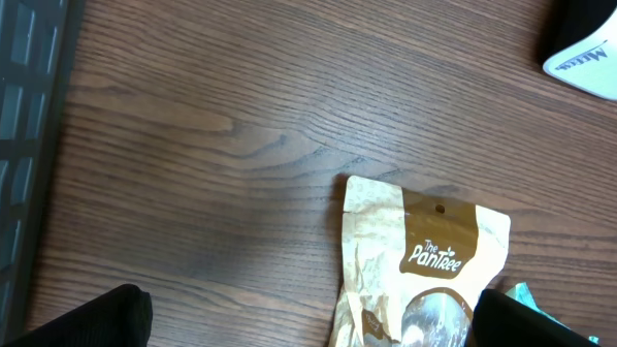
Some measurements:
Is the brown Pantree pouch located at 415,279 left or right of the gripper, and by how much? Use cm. right 7.8 cm
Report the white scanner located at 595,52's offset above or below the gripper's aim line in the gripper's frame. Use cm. up 5.5 cm
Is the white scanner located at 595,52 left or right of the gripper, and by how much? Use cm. right 20.0 cm
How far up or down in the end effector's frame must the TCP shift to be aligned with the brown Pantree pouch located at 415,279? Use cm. down 9.3 cm
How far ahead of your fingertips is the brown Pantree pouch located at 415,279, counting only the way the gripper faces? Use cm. about 11.6 cm
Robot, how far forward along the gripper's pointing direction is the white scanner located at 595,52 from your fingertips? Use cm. about 17.8 cm
